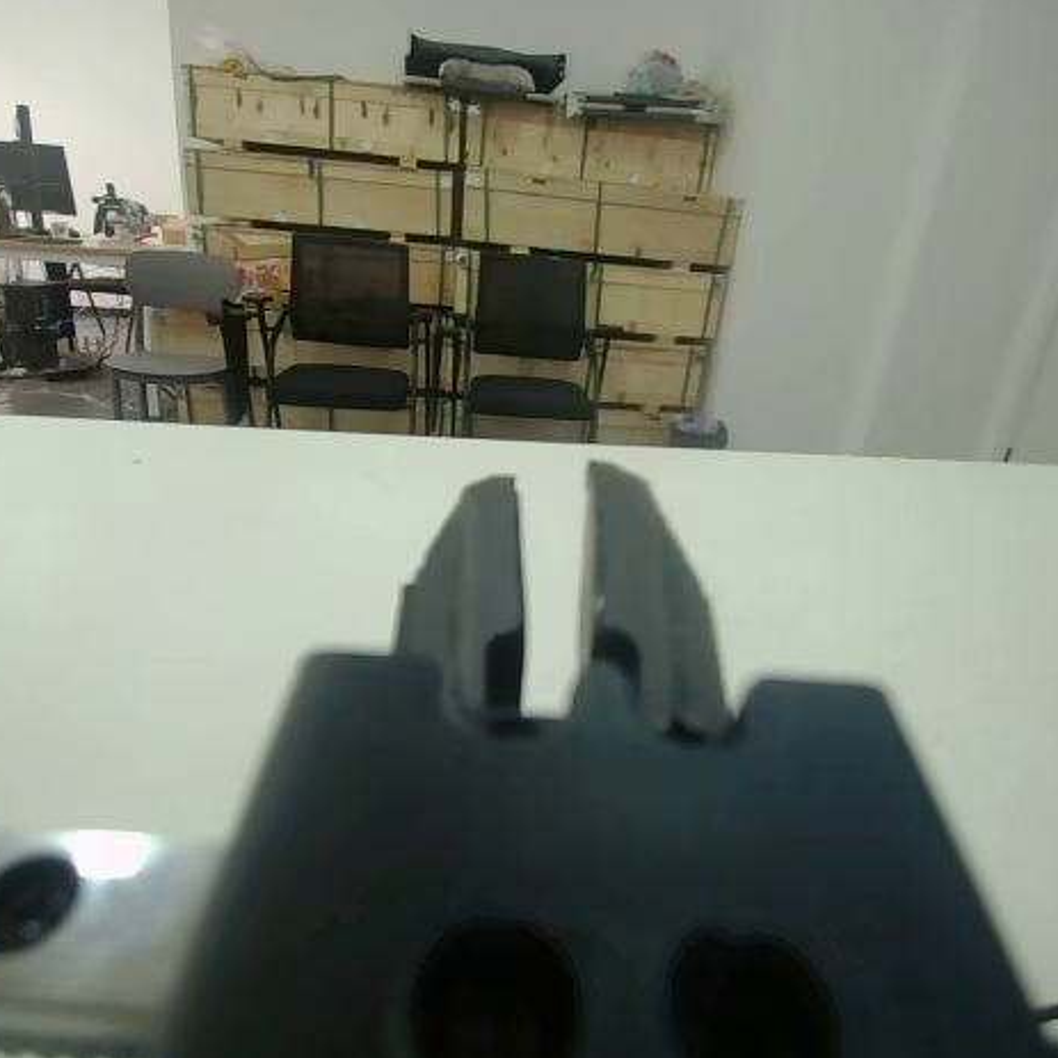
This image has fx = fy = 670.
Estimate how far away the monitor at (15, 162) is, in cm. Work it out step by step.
True size ~ 25.9 cm
Endpoints: (13, 201), (17, 141)
Apparent size = sqrt((17 - 13)**2 + (201 - 141)**2) = 60 px
Depth = focal length * true size / apparent size = 670 * 25.9 / 60 = 289.2 cm
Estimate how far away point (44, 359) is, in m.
3.26
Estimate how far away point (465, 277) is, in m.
2.38
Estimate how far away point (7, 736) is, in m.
0.24
